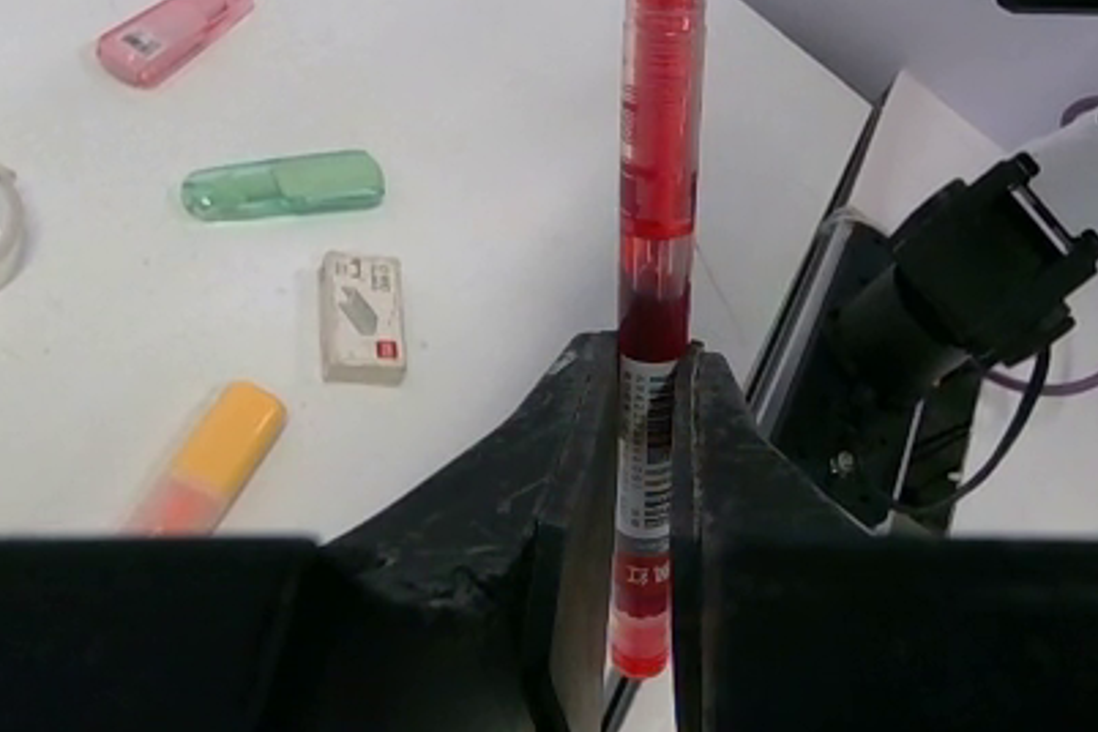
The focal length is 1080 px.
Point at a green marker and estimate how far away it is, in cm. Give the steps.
Pixel: (285, 184)
Edges: (180, 195), (385, 177)
Apparent size = √((385 − 180)² + (195 − 177)²) = 206 px
Physical size ≈ 8.5 cm
Depth = focal length × physical size ÷ apparent size = 1080 × 8.5 ÷ 206 = 44.6 cm
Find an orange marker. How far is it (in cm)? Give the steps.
Pixel: (214, 454)
Edges: (177, 445), (241, 488)
Apparent size = √((241 − 177)² + (488 − 445)²) = 77 px
Physical size ≈ 2.6 cm
Depth = focal length × physical size ÷ apparent size = 1080 × 2.6 ÷ 77 = 36.5 cm
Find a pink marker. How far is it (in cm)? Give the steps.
Pixel: (176, 31)
Edges: (163, 2), (194, 59)
Apparent size = √((194 − 163)² + (59 − 2)²) = 65 px
Physical size ≈ 2.9 cm
Depth = focal length × physical size ÷ apparent size = 1080 × 2.9 ÷ 65 = 48.2 cm
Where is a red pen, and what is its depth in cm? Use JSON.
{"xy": [656, 200], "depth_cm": 12.8}
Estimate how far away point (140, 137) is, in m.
0.442
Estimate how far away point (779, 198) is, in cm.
64.8
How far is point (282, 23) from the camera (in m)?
0.519
